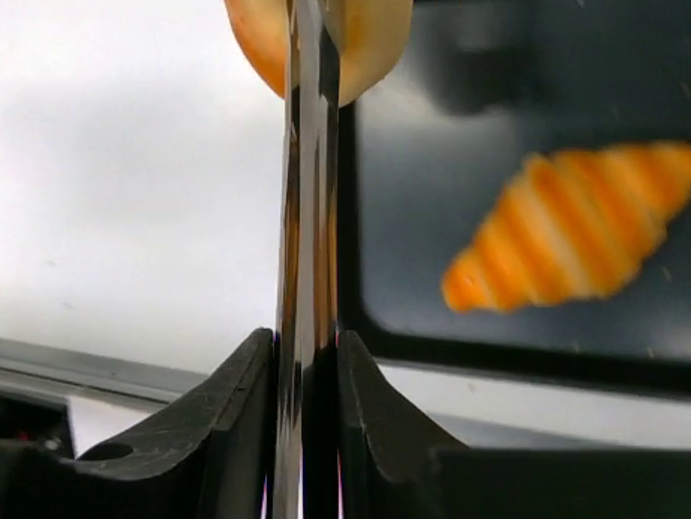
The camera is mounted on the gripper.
Could you check if point (24, 428) is closer to the camera than 1 meter? yes
Seen from the camera, which is farther off, point (592, 500) or point (35, 422)? point (35, 422)
Please estimate how far point (466, 309) lies from point (35, 422). Report lengths in m. Number only. 0.458
